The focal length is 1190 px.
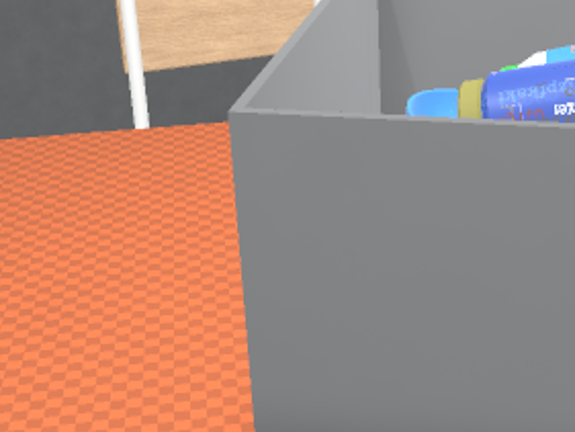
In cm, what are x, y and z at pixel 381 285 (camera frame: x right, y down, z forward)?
(5.4, 3.9, 67.0)

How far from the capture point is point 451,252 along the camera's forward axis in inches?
25.59

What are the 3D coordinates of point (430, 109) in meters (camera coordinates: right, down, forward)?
(0.110, -0.081, 0.900)

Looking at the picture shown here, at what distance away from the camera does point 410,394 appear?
0.698 meters

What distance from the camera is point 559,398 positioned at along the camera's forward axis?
2.209ft

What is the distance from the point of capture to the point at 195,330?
0.869m

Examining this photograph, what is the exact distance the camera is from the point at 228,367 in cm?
82.3

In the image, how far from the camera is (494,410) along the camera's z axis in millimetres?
688

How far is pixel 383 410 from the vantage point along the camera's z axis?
0.708m

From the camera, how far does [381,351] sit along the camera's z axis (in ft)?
2.263

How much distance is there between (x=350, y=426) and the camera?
2.359 feet

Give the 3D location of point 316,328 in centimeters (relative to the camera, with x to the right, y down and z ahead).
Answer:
(1.7, 6.6, 69.4)
